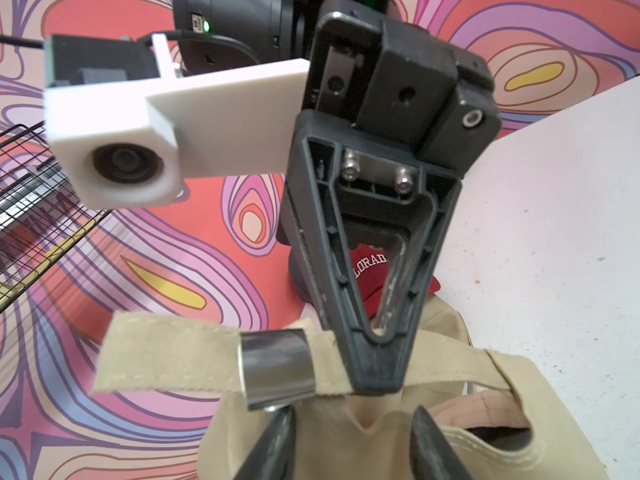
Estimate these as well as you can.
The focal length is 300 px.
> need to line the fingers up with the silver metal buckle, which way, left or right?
Left.
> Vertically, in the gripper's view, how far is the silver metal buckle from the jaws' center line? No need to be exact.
0.03 m up.
